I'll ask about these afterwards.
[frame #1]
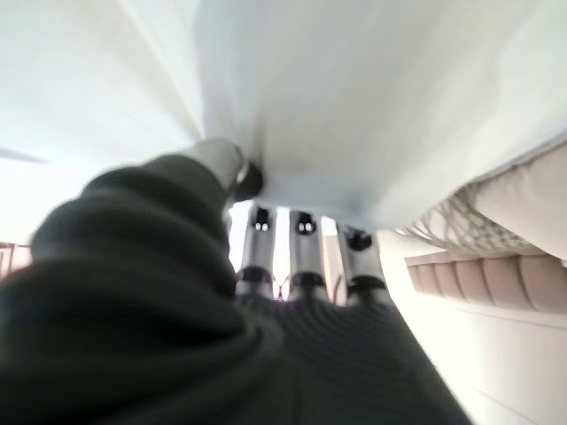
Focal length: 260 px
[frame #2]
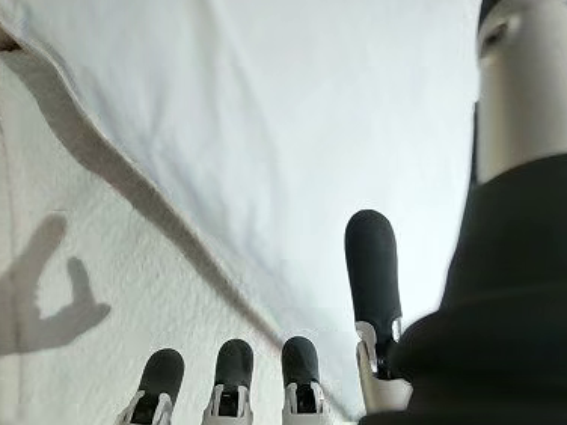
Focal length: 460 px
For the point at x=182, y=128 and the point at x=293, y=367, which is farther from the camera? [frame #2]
the point at x=182, y=128
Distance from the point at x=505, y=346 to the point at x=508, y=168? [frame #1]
99.8 centimetres
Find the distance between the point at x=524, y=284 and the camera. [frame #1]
91.4 centimetres
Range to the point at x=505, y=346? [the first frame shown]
112.8 centimetres
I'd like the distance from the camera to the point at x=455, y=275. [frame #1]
127.7 centimetres
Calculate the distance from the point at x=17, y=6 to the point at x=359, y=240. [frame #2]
36.7 centimetres
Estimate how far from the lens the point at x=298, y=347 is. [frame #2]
13.8 centimetres
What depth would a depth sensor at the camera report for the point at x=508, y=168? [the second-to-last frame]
59.6 centimetres
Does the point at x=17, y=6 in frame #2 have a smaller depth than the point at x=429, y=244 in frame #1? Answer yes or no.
yes
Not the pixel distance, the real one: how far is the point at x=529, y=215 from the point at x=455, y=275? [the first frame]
80.0 centimetres
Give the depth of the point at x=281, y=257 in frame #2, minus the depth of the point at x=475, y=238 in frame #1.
-48.1 centimetres
